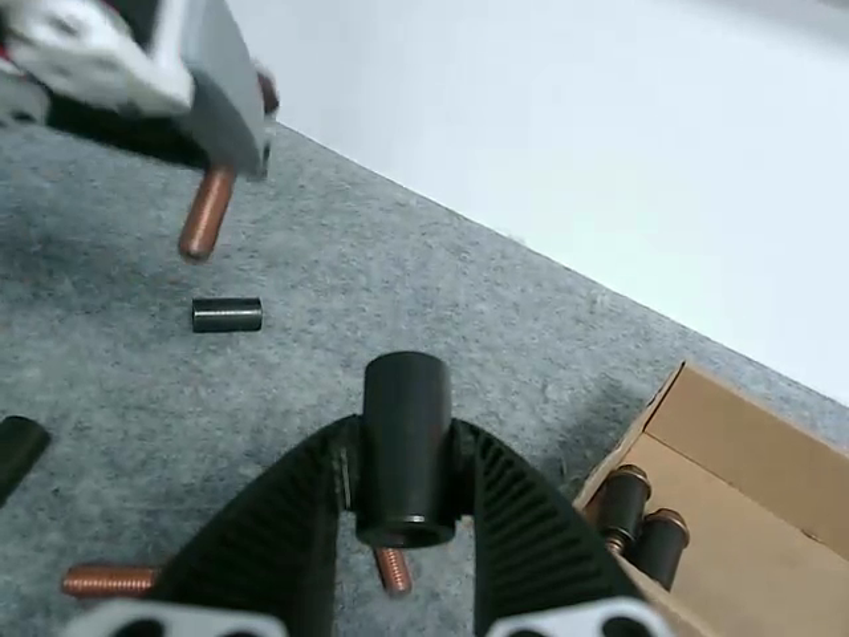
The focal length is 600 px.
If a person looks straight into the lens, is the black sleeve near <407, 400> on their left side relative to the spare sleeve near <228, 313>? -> yes
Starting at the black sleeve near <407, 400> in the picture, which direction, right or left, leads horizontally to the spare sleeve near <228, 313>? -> left
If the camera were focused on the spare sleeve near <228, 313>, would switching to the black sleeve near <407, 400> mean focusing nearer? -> yes
